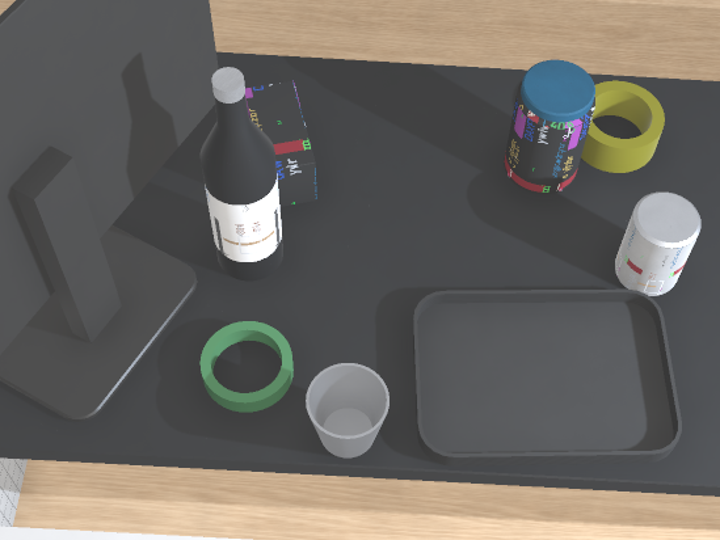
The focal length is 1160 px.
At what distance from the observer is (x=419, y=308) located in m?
1.282

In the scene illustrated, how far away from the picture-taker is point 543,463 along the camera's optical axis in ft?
3.963

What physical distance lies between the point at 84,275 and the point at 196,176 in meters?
0.259

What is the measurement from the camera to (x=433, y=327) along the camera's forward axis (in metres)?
1.294

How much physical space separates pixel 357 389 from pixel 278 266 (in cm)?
20.1

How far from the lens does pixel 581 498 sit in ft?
6.823

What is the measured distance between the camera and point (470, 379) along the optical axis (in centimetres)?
126.0

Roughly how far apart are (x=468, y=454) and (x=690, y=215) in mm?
354

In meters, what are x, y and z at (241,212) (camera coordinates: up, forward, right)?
(0.059, 1.211, -0.122)

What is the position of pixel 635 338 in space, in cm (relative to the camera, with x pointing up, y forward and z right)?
(-7.7, 128.9, 30.8)

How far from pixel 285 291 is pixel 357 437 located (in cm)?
24.1

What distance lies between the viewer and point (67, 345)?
1270 mm

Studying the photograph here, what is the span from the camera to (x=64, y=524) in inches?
80.64

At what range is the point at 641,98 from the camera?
1.414m

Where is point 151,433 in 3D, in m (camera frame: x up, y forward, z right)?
(-0.172, 1.227, -0.219)

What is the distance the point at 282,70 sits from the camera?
1.494 m
